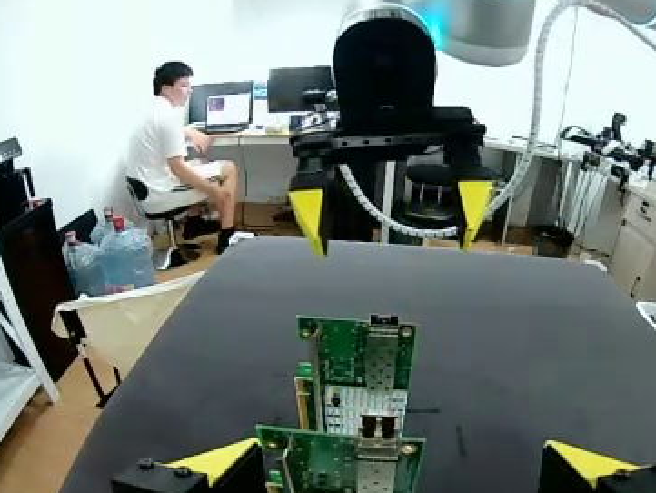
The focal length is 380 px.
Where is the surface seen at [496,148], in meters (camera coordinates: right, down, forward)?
(1.152, -0.730, 2.457)

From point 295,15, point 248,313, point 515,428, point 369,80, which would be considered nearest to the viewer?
point 369,80

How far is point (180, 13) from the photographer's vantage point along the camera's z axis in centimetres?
259.6

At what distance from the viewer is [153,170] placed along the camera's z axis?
6.682 feet

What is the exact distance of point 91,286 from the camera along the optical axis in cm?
164.4

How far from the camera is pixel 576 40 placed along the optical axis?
2.177 m

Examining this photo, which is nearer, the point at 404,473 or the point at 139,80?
the point at 404,473

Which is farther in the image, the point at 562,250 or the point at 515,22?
the point at 562,250

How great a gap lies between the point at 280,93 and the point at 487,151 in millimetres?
1521

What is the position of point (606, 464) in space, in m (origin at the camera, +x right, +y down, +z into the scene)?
(0.067, 0.053, 0.064)

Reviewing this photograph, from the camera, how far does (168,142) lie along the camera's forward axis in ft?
6.575

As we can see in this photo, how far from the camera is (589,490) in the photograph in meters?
0.060

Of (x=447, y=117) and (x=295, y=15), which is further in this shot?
(x=295, y=15)

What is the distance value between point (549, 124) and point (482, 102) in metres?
0.566

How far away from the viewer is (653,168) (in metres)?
1.517

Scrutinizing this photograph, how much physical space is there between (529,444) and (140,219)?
279.8cm

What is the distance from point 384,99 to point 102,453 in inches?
14.81

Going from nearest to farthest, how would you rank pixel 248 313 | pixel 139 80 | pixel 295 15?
pixel 248 313 < pixel 139 80 < pixel 295 15

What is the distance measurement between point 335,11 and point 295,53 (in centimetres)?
44.9

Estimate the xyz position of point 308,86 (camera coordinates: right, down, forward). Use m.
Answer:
(-0.175, -1.113, 2.506)

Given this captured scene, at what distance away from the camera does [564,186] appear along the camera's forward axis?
2.289 m

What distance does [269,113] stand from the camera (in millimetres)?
2694

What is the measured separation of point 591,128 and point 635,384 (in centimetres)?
285.7
